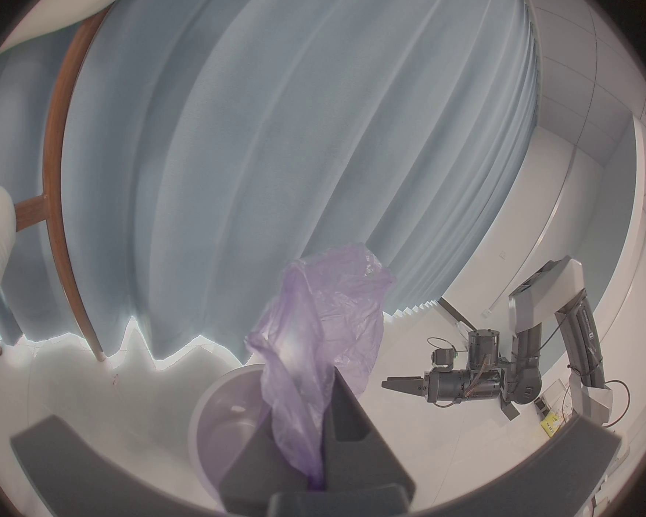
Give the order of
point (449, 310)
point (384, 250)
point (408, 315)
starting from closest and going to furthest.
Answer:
1. point (384, 250)
2. point (408, 315)
3. point (449, 310)

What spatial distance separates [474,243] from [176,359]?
7.569ft

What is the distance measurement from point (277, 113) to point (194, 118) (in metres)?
0.128

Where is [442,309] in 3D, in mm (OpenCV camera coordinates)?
(1405, 575, 1985)

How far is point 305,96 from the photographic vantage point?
0.765 feet

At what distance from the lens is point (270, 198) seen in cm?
28.3

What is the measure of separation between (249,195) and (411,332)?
4.418ft

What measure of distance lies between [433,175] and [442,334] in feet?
4.829

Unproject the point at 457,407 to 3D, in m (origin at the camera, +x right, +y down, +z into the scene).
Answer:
(0.702, 0.747, 0.684)

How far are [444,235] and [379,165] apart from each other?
74.2 centimetres

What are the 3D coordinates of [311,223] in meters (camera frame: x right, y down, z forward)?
(-0.019, -0.060, 0.319)

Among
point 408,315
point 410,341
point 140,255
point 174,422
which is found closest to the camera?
point 140,255

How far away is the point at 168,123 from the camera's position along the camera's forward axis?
0.138m

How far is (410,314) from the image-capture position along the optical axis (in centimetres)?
147.4

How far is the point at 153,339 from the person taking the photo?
0.929 ft

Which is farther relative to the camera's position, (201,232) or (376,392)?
(376,392)

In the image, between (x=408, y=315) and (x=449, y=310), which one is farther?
(x=449, y=310)

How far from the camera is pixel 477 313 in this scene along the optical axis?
1.862m

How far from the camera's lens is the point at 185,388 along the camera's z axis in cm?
33.0

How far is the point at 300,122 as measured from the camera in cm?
24.7

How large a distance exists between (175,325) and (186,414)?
0.685 ft

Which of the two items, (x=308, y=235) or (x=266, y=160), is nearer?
(x=266, y=160)

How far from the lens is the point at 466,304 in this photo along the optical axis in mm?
1934
